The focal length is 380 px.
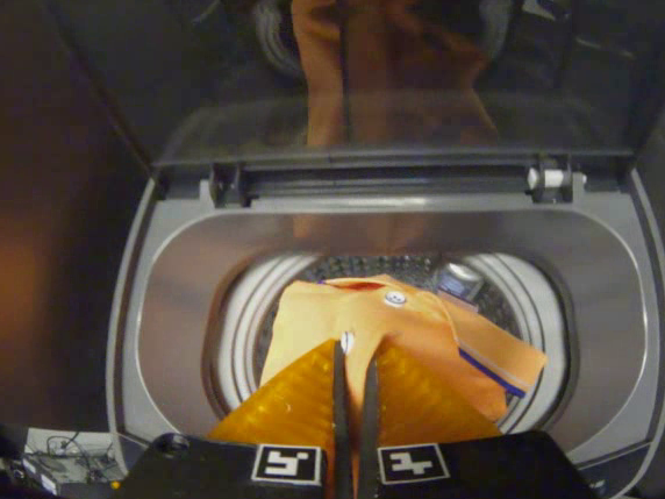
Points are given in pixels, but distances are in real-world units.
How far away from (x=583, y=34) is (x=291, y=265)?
0.26 metres

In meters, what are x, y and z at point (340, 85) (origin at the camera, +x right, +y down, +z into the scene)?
(0.003, -0.097, 0.177)

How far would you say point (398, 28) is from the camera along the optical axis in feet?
0.47

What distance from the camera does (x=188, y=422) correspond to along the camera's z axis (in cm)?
21.5

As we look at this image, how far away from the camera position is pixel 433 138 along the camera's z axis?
0.20 metres

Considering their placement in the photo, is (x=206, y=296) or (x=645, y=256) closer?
(x=645, y=256)

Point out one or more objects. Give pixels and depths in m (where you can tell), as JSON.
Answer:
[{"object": "orange polo shirt", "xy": [419, 330]}, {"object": "washing machine", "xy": [174, 272], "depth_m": 0.251}]

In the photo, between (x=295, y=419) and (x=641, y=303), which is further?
(x=641, y=303)

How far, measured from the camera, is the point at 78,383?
0.802 feet

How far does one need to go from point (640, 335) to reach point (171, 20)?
0.33 meters

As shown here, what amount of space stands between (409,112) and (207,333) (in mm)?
238

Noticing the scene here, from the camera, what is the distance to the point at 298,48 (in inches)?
6.28

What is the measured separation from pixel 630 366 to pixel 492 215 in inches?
5.64

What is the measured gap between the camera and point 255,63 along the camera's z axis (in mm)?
170

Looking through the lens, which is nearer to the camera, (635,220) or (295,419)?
(295,419)

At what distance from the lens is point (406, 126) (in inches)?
7.67

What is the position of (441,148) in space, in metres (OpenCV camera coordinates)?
(0.063, -0.066, 0.202)

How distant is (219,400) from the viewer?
0.860 ft
